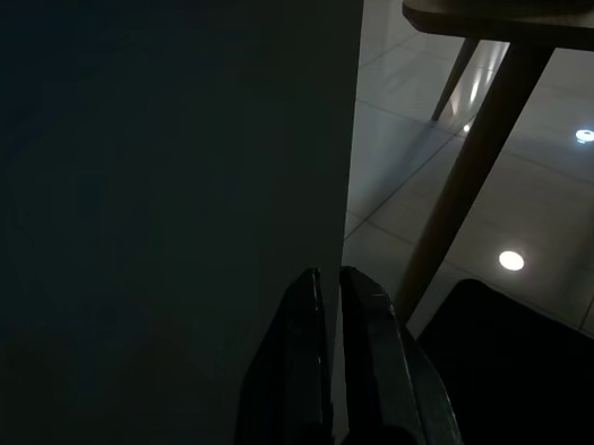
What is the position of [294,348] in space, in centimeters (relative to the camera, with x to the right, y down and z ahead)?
(0.0, 2.2, 8.0)

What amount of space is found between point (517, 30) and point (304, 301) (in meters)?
0.453

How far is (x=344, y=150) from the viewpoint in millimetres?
396

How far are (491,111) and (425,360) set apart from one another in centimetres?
58.8

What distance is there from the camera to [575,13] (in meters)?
0.440

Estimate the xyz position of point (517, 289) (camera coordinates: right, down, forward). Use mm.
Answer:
(512, 155, 1051)

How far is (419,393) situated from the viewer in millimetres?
72

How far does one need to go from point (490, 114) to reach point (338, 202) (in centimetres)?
29.5

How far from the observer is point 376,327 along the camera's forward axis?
83 millimetres

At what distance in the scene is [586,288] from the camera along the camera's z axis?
41.51 inches

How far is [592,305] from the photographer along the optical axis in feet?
3.336

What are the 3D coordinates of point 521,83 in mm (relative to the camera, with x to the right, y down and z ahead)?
(266, -165, 540)

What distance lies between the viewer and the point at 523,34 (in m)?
0.441

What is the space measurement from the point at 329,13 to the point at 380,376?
278mm

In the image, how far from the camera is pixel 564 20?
0.431m

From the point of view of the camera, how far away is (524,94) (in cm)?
55.4
